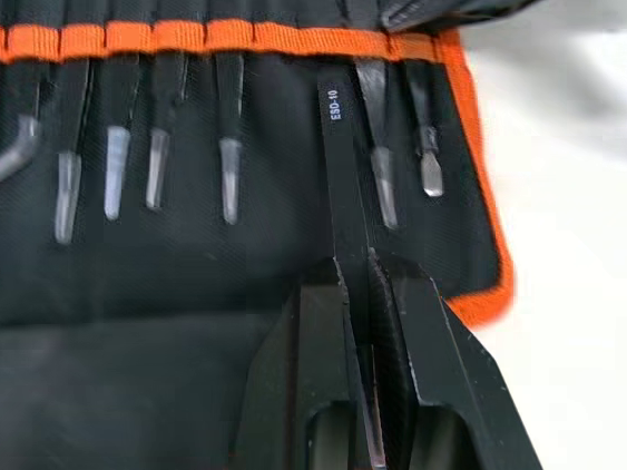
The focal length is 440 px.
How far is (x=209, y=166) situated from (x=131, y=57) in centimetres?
4.7

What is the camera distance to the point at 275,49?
0.486 feet

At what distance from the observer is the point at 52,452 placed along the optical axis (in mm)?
115

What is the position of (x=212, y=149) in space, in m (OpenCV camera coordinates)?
(-0.033, -0.027, 0.140)

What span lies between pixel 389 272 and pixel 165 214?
82 millimetres

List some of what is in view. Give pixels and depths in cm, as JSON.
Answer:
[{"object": "tweezers", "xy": [339, 168], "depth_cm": 11.9}, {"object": "orange inner strip", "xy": [217, 36], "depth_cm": 14.7}]

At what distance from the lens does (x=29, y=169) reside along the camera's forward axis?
0.136 metres

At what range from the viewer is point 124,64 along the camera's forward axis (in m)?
0.144

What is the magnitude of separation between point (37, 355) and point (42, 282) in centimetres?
2.1

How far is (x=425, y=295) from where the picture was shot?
7.3 centimetres

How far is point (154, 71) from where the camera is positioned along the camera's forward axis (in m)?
0.144

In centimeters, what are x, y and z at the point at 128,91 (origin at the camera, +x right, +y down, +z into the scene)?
(-6.0, -4.7, 14.2)

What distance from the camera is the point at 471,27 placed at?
163mm

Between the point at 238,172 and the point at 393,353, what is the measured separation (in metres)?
0.088

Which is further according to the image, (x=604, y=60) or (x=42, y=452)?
(x=604, y=60)

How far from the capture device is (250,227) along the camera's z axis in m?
0.135
